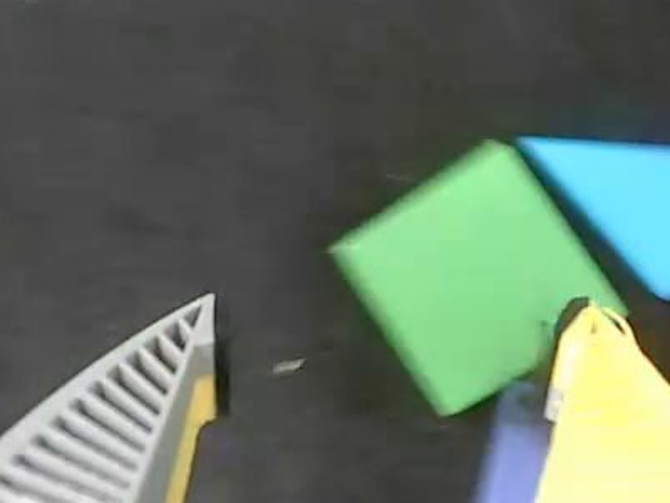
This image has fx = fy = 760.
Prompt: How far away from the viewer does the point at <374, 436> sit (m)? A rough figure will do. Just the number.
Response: 0.16

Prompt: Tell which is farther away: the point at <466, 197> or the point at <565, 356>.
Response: point at <466, 197>

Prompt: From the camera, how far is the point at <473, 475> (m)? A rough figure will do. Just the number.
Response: 0.15

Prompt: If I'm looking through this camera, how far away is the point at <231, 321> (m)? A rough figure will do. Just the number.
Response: 0.16

